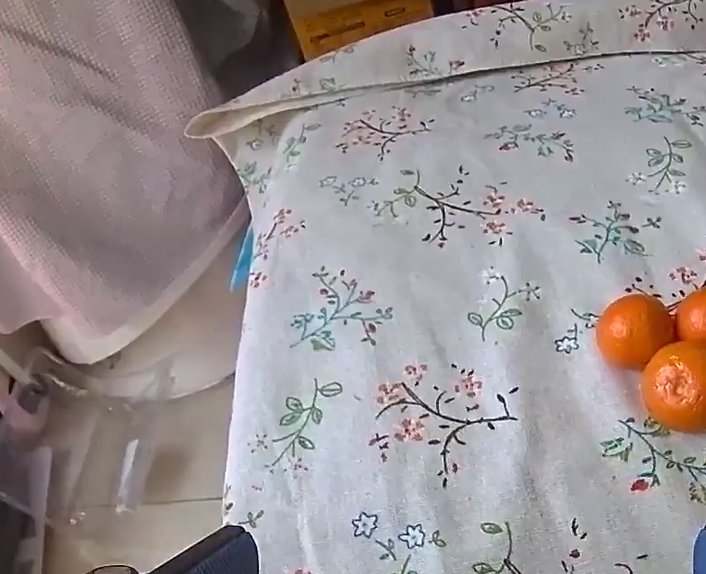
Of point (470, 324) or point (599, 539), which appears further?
point (470, 324)

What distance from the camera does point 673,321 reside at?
227mm

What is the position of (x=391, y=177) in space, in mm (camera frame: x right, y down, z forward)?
(20, -59, 359)

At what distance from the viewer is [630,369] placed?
240 millimetres

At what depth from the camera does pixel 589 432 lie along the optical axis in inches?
8.96

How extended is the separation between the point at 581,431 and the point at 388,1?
471mm

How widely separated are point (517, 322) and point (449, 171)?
0.370 ft

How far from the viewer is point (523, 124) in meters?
0.37

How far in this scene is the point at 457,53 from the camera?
42.0cm

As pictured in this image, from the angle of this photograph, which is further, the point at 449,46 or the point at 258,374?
the point at 449,46

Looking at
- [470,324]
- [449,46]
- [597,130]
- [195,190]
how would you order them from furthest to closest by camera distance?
[195,190] → [449,46] → [597,130] → [470,324]

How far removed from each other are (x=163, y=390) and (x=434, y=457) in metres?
0.55

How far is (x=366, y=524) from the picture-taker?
0.23m

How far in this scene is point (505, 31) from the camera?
412 mm

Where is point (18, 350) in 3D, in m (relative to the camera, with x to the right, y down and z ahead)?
(-0.389, 0.061, 0.705)

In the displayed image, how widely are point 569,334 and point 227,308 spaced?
1.568ft

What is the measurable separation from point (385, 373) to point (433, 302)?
4.2cm

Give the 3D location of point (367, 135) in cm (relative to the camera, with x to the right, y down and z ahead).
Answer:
(0.7, -9.1, 39.9)

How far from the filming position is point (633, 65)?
0.39m

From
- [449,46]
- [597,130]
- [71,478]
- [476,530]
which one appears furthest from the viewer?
[71,478]

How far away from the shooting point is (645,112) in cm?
34.8

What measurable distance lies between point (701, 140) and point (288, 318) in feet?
0.77

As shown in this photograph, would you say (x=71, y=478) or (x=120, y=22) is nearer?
(x=120, y=22)
